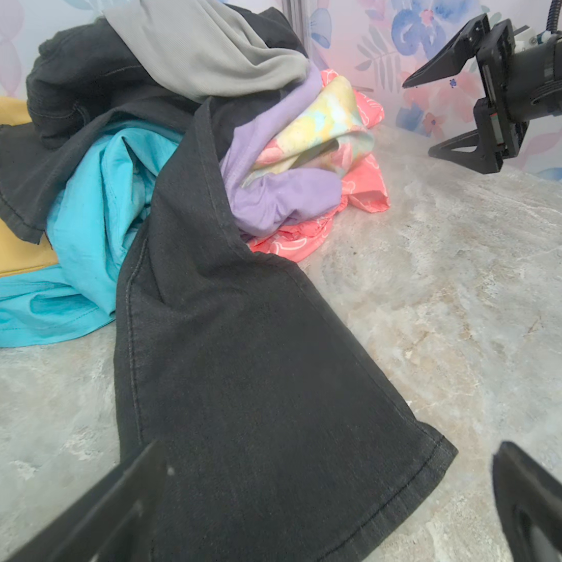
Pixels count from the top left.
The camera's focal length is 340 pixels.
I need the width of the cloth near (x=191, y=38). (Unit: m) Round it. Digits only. 0.09
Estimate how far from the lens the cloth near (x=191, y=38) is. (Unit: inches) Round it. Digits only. 12
